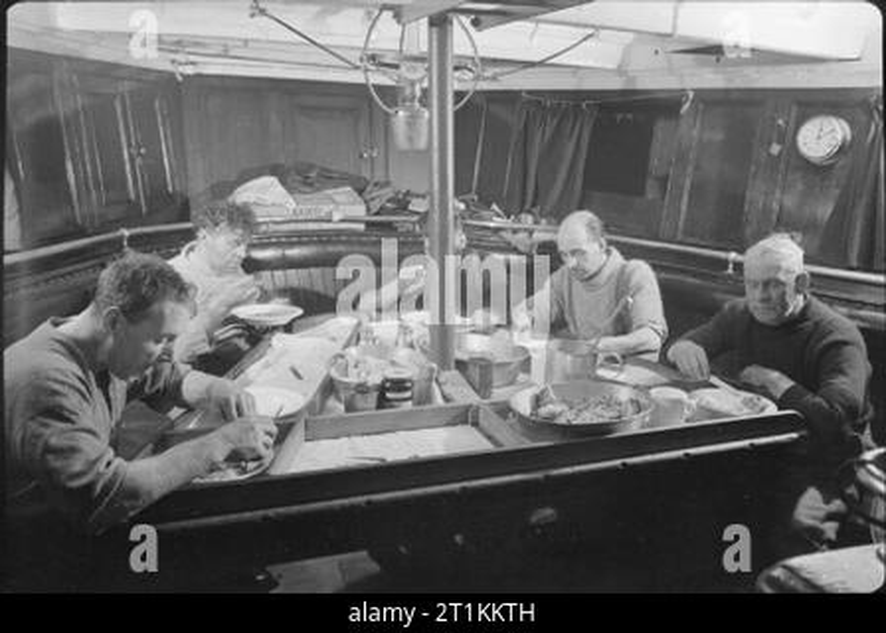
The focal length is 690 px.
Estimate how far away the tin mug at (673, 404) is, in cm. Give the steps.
Opposite edges: (651, 409), (693, 409)
Physical span ≈ 12.6 cm
Span in the image = 693 − 651 = 42 px
Depth = focal length × physical span ÷ span in the image = 690 × 12.6 ÷ 42 = 207.0 cm
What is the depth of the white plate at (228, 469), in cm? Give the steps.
Opposite edges: (194, 479), (266, 470)
Physical span ≈ 17.3 cm
Span in the image = √((266 − 194)² + (479 − 470)²) = 73 px
Depth = focal length × physical span ÷ span in the image = 690 × 17.3 ÷ 73 = 163.5 cm
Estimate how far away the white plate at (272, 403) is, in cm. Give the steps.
Opposite edges: (249, 393), (304, 398)
Physical span ≈ 16.5 cm
Span in the image = √((304 − 249)² + (398 − 393)²) = 55 px
Depth = focal length × physical span ÷ span in the image = 690 × 16.5 ÷ 55 = 207.0 cm
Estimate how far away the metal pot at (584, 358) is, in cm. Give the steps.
Opposite edges: (546, 360), (622, 360)
Physical span ≈ 24.4 cm
Span in the image = 622 − 546 = 76 px
Depth = focal length × physical span ÷ span in the image = 690 × 24.4 ÷ 76 = 221.5 cm
